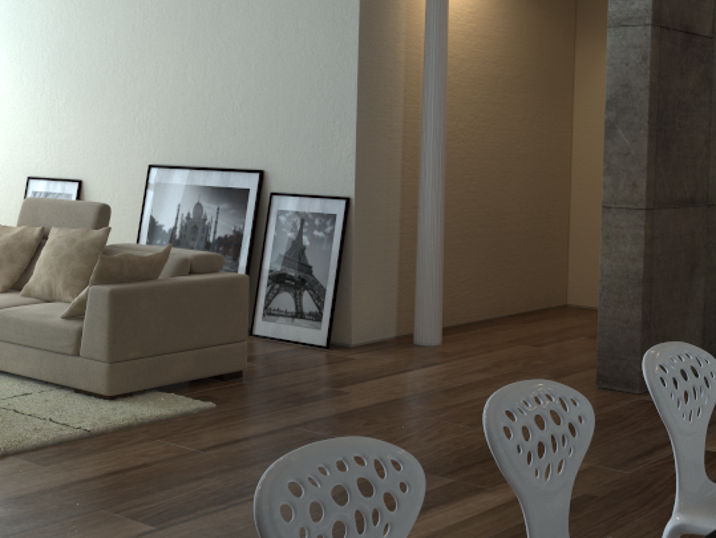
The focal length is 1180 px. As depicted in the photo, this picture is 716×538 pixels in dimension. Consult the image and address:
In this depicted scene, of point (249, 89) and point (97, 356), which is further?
point (249, 89)

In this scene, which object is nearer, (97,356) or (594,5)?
(97,356)

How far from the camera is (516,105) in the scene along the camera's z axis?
9195mm

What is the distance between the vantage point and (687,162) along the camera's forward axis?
683 cm

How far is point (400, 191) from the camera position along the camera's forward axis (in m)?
8.10

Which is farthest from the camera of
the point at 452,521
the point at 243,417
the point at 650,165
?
the point at 650,165

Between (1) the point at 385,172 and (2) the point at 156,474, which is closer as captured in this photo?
(2) the point at 156,474

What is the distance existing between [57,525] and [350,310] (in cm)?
383

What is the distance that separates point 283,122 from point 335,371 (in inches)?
77.3

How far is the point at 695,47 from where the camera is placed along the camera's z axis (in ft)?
22.3

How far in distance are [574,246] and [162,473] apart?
232 inches

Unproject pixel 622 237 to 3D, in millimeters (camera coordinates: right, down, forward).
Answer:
(1468, -179, 6538)

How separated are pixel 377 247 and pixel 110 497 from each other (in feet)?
12.3

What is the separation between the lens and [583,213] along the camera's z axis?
992 centimetres

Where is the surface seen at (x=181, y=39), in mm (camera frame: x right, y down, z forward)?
(-1310, -1703, 8635)

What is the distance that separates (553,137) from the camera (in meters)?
9.69

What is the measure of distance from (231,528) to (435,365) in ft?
10.5

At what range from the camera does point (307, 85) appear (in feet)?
25.9

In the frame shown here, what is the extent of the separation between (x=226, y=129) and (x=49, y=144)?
2.05m

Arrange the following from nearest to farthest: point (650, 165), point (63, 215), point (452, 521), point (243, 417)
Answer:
point (452, 521)
point (243, 417)
point (650, 165)
point (63, 215)

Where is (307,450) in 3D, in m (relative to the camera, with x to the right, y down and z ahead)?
(-0.09, 0.31, 2.02)

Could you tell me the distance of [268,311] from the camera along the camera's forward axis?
8.04 m

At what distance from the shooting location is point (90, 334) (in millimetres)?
6013
